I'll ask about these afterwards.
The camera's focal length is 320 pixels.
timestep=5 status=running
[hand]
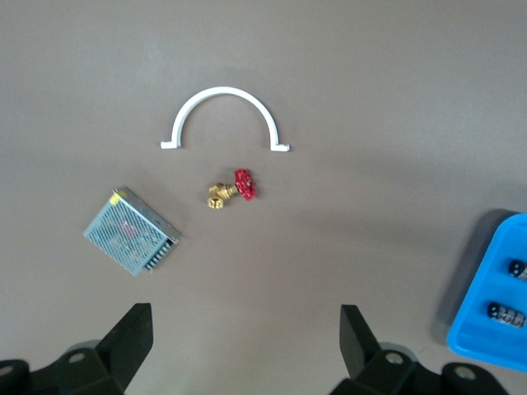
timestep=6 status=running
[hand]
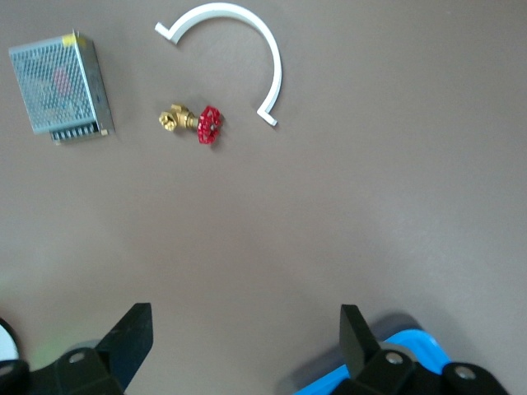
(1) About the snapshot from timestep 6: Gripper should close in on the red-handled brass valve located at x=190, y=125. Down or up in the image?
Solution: up
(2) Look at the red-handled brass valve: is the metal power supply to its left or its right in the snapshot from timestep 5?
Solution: left
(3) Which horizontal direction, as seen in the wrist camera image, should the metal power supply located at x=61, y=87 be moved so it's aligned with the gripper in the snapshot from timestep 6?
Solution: right
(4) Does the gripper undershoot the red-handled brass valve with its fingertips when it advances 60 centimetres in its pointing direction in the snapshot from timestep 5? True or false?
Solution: false
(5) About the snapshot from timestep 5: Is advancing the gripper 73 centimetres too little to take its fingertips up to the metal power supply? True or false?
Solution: false
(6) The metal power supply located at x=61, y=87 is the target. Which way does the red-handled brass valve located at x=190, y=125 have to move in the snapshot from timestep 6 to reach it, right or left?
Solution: left
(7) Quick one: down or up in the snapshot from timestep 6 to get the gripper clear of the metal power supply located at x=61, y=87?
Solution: down
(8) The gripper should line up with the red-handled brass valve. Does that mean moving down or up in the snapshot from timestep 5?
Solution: up
